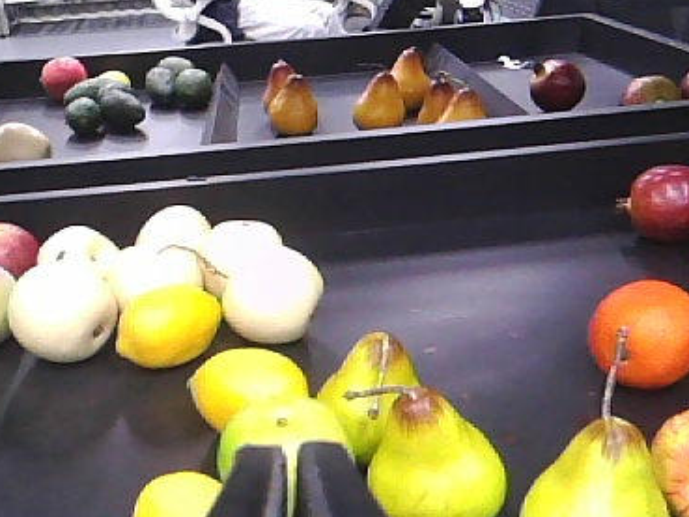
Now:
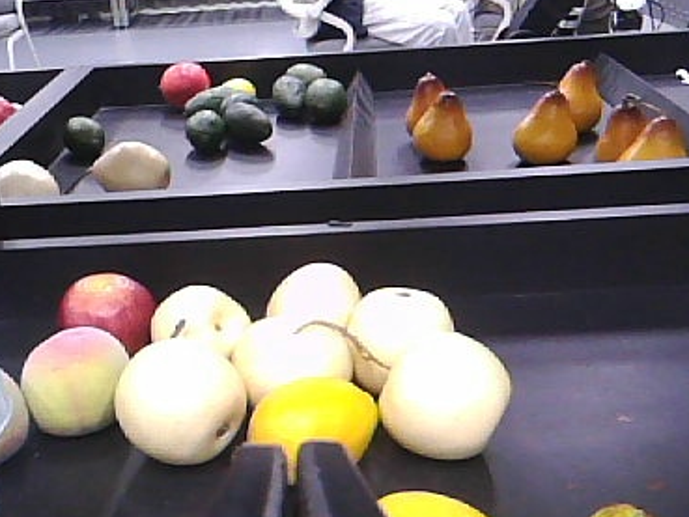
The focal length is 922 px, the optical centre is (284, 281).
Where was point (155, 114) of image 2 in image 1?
[37, 105]
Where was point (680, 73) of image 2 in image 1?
[502, 59]
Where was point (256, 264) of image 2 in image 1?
[125, 210]
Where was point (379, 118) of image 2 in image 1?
[243, 102]
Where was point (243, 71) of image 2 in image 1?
[118, 64]
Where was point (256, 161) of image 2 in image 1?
[131, 141]
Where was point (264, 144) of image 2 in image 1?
[138, 127]
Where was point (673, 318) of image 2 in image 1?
[463, 241]
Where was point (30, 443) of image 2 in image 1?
out of view
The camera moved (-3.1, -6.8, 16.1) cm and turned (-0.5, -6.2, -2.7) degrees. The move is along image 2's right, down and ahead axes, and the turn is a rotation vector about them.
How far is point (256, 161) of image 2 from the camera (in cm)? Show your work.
In image 1: (131, 141)
Lens distortion: small
Without the rotation = (131, 141) rotated by (0.5, 6.2, 2.7) degrees = (239, 130)
Shift in y = 130 - 161 = -31 px
Pixels from centre = 130 - 281 = -151 px
Depth = (focal length * move down - pixels from centre * move ahead) / shift = (922 * (-6.8) - (-151) * 16.1) / (-31) = (-6269.6 - (-2431.1)) / (-31) = -3838.5 / (-31) = 123.8 cm
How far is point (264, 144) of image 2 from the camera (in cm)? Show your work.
In image 1: (138, 127)
Lens distortion: small
Without the rotation = (138, 127) rotated by (0.5, 6.2, 2.7) degrees = (246, 116)
Shift in y = 116 - 144 = -28 px
Pixels from centre = 116 - 281 = -165 px
Depth = (focal length * move down - pixels from centre * move ahead) / shift = (922 * (-6.8) - (-165) * 16.1) / (-28) = (-6269.6 - (-2656.5)) / (-28) = -3613.1 / (-28) = 129.0 cm
